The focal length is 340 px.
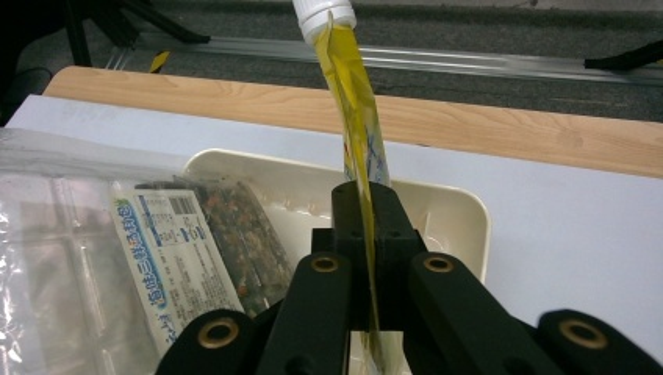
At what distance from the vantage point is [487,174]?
0.326m

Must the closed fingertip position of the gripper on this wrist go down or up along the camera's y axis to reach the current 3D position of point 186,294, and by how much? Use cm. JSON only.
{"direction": "down", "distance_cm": 5.4}

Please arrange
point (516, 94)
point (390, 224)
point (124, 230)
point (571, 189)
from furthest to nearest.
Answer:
point (516, 94), point (571, 189), point (124, 230), point (390, 224)

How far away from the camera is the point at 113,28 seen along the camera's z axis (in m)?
1.339

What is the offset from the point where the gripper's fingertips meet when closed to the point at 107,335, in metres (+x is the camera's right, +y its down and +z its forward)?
(-0.110, 0.060, 0.040)

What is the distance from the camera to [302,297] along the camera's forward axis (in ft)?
0.201

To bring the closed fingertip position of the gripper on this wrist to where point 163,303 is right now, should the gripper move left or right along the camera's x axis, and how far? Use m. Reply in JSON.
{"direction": "left", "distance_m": 0.096}

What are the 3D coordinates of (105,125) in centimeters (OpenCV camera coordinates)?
(-28.6, -7.8, 42.8)

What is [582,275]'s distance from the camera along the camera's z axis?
0.280 metres

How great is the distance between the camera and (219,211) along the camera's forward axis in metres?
0.248

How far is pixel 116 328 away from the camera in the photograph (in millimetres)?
156

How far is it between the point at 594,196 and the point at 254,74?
45.22 inches

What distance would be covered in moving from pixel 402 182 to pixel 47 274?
0.202 m

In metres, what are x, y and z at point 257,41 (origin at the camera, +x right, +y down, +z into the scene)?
(-0.282, -0.559, 1.298)

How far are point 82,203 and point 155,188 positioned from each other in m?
0.045

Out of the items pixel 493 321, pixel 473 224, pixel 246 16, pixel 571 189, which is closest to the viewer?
pixel 493 321

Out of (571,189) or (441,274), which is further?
(571,189)

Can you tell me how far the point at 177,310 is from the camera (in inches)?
7.08

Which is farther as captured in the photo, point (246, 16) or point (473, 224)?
point (246, 16)

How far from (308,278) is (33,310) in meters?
0.146

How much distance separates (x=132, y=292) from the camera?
169 millimetres

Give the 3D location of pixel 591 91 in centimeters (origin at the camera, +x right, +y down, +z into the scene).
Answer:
(77.2, -28.3, 99.6)

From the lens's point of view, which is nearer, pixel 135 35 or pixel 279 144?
pixel 279 144

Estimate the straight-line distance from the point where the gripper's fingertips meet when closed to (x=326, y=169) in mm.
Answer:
141

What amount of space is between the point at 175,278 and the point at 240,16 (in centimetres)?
142.0

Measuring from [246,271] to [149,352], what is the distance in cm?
8.3

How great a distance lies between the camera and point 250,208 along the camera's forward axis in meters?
0.279
